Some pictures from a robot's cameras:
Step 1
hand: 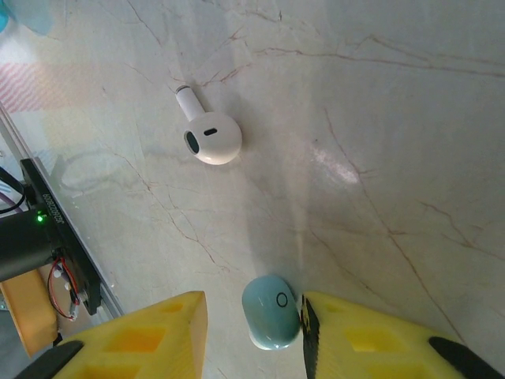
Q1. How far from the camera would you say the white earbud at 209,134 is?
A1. That's 8.4 cm.

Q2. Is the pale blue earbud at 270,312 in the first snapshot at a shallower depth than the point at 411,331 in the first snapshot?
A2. No.

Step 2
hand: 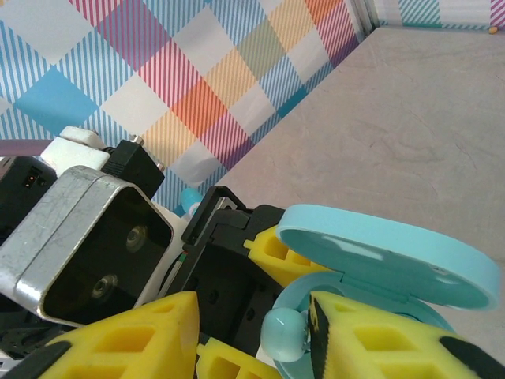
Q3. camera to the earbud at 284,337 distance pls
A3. Somewhere near 9.5 cm.

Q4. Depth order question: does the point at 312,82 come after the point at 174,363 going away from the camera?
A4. Yes.

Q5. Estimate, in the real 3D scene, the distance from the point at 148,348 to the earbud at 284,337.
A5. Just about 4.8 cm.

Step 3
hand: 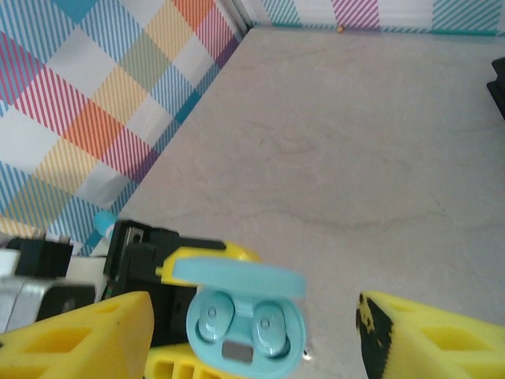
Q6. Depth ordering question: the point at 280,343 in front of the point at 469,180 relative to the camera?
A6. Yes.

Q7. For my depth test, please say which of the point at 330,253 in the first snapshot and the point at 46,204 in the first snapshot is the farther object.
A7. The point at 46,204 in the first snapshot is the farther one.

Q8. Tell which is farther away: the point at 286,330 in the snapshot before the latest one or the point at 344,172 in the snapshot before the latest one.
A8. The point at 344,172 in the snapshot before the latest one is deeper.

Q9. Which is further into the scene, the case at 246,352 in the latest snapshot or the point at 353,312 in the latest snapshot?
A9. The point at 353,312 in the latest snapshot is further away.

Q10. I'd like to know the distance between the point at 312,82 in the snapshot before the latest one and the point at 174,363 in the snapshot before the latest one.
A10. Somewhere around 73.8 cm.

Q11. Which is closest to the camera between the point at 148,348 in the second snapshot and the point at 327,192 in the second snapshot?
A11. the point at 148,348 in the second snapshot

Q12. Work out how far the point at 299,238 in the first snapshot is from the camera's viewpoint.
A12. Close to 8.8 cm.

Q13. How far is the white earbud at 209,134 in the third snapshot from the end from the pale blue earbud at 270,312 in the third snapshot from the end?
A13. Close to 5.4 cm.

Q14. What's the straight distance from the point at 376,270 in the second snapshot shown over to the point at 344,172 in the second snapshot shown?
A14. It's about 40.5 cm.

